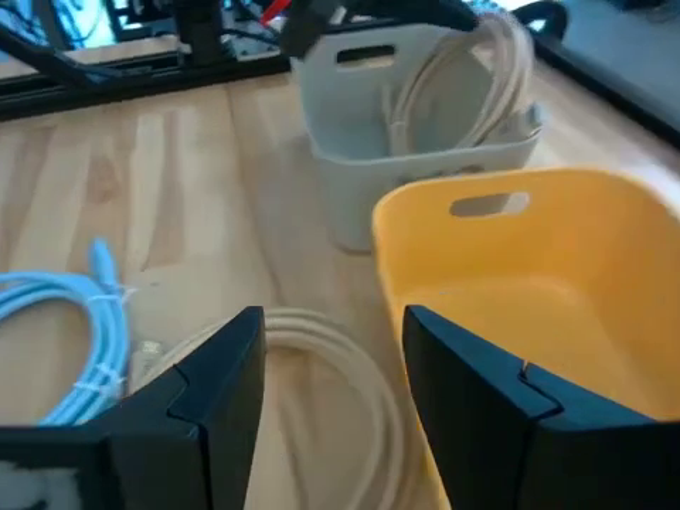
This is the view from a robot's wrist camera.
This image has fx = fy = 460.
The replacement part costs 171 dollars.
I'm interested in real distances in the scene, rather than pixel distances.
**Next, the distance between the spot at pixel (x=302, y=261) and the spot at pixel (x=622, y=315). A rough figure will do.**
~0.19 m

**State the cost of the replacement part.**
The replacement part costs 171 dollars.

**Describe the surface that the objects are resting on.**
The objects are on a light wooden tabletop with visible grain.

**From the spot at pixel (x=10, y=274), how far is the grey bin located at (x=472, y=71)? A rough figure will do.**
~0.35 m

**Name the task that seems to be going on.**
Sorting coiled cables into bins

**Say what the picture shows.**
A dark two-fingered gripper is above a wooden table with coiled blue and beige cables, a yellow bin, and a grey bin holding another beige cable.

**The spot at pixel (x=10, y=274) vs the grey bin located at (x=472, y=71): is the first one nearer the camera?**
yes

